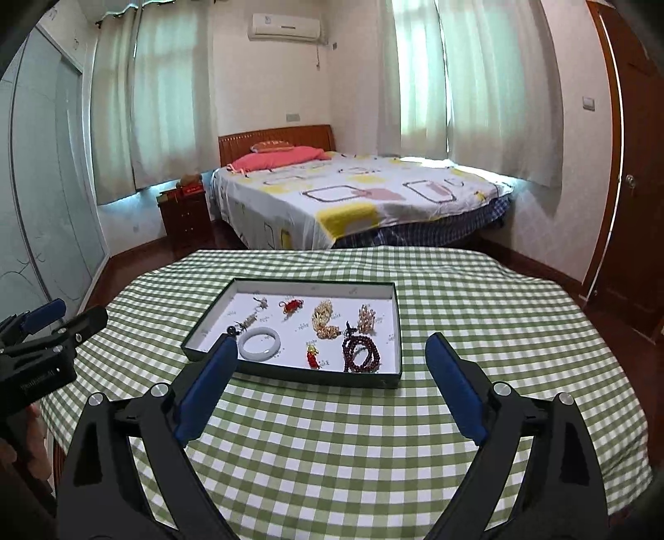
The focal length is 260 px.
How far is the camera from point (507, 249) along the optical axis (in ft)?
5.030

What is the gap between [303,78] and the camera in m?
2.404

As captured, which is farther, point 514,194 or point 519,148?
point 514,194

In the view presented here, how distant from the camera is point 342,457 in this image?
0.743 ft

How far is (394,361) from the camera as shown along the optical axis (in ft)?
1.135

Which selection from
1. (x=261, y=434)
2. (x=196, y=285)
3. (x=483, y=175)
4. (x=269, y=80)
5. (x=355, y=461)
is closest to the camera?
(x=355, y=461)

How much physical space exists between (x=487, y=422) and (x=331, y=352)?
327mm

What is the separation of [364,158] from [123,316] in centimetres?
222.4

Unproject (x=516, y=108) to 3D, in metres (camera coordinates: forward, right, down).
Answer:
(1.047, 1.154, -1.001)

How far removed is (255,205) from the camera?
1181 millimetres

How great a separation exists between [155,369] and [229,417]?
0.179 metres

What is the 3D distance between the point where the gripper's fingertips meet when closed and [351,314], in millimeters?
324

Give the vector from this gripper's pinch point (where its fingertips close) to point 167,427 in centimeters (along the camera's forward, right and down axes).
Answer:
(-7.7, -4.9, 1.0)

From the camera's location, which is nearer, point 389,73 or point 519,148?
point 519,148

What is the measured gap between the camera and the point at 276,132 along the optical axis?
8.144 ft

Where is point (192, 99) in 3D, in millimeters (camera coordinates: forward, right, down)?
(1816, -1355, -1637)

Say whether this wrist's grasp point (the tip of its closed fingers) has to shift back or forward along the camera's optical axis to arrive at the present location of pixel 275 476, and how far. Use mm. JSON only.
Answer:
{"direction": "forward", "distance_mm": 75}

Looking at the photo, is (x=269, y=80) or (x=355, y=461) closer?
(x=355, y=461)

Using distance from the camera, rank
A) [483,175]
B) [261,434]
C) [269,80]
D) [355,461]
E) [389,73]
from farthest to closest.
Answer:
[269,80] → [389,73] → [483,175] → [261,434] → [355,461]

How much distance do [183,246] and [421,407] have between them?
2.383 meters

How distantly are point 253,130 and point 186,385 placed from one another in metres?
2.887

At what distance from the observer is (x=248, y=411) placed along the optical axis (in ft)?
0.926

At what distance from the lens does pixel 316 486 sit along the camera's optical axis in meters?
0.195

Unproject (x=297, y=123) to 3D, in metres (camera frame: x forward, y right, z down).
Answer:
(2.627, -0.402, -1.681)

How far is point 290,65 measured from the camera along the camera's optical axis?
2251mm

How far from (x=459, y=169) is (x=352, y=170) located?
0.795m

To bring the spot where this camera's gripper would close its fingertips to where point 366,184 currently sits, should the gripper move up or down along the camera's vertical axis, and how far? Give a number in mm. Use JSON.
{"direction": "up", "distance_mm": 426}
